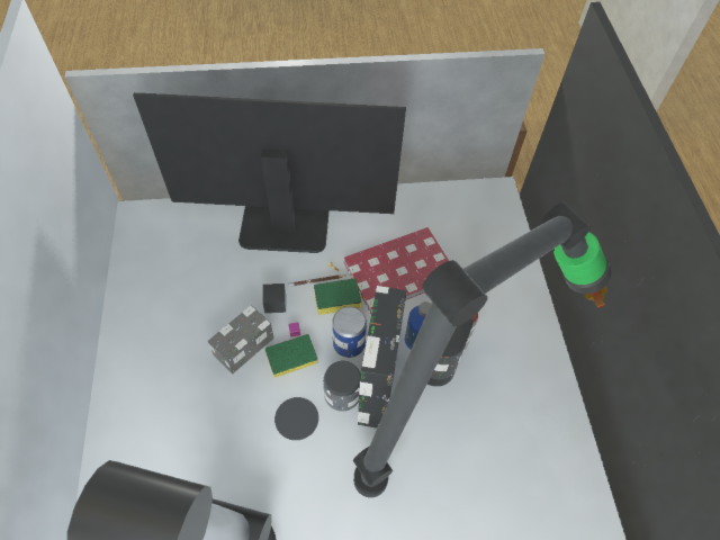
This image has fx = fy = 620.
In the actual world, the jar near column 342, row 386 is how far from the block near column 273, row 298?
0.28 metres.
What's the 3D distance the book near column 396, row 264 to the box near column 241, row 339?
0.42 metres.
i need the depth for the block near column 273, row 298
1.42 metres.
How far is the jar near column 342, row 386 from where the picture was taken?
1.26 metres.
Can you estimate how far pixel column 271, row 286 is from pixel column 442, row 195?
0.54 metres.
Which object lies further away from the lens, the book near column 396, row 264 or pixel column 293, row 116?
The book near column 396, row 264.
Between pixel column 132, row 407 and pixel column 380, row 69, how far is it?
0.94 metres.
